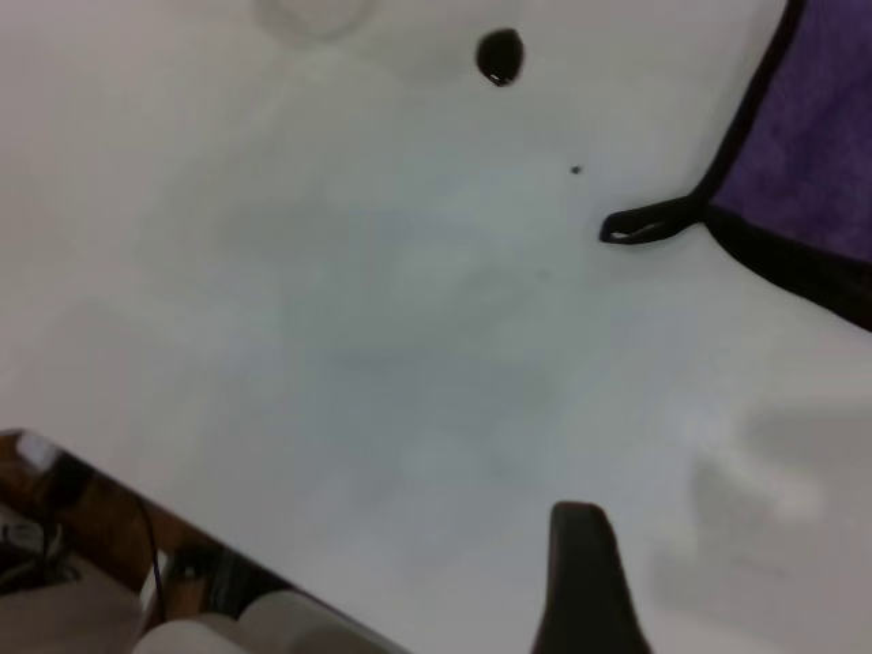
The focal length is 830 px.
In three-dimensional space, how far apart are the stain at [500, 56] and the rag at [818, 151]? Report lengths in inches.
Best guess: 6.5 inches.
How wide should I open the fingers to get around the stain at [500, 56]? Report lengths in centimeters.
Best guess: 2.6 centimeters.
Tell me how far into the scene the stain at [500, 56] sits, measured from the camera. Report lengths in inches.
Somewhere near 17.2 inches.
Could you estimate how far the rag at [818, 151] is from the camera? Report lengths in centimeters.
Close to 36.5 centimeters.
